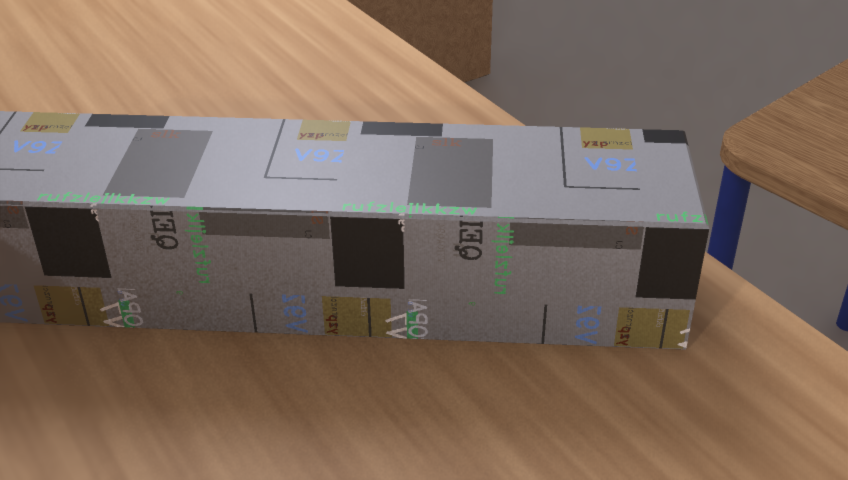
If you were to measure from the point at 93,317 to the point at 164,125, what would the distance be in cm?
4.9

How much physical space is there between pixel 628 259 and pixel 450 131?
0.055 m

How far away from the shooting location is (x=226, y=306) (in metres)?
0.247

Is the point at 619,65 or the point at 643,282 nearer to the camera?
the point at 643,282

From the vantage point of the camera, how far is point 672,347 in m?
0.246

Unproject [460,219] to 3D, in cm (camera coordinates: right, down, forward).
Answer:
(0.8, -0.4, 22.8)

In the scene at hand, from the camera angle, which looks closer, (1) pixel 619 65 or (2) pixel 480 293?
(2) pixel 480 293

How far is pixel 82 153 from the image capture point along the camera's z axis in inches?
9.79

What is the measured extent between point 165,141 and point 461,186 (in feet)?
0.239

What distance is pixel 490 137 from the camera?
25.3 centimetres

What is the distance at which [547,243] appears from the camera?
23.0cm

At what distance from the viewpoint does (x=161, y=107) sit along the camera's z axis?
338mm

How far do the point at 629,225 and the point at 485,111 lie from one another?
4.65 inches

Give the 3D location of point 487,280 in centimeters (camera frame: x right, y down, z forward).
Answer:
(1.4, 0.9, 23.7)

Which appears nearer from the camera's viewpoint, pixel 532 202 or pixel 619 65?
pixel 532 202

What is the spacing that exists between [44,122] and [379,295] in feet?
0.310

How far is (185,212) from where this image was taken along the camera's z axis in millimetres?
231

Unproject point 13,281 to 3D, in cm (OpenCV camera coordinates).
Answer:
(-9.6, 1.0, 24.7)

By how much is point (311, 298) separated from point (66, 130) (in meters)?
0.074

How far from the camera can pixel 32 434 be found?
227 mm

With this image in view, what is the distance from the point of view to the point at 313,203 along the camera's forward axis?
0.232 metres
